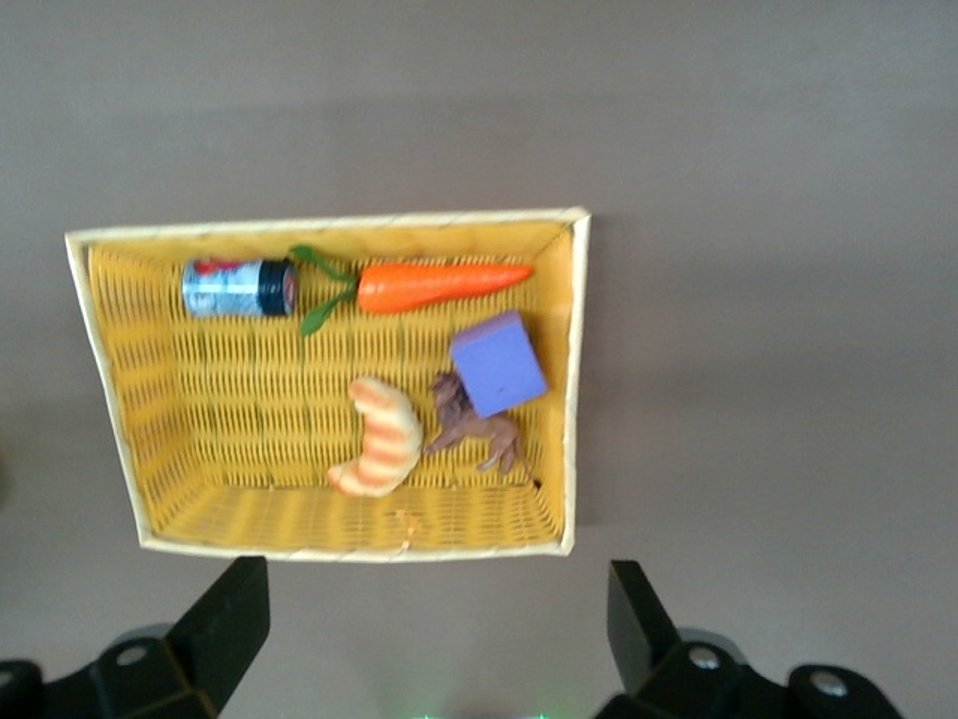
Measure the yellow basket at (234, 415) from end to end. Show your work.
True size ~ 38.6 cm
Edges: (106, 399), (576, 381)
Apparent size = sqrt((576 - 106)**2 + (399 - 381)**2) = 470 px
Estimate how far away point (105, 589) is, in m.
0.60
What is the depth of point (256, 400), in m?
0.53
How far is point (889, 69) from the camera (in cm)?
44.7
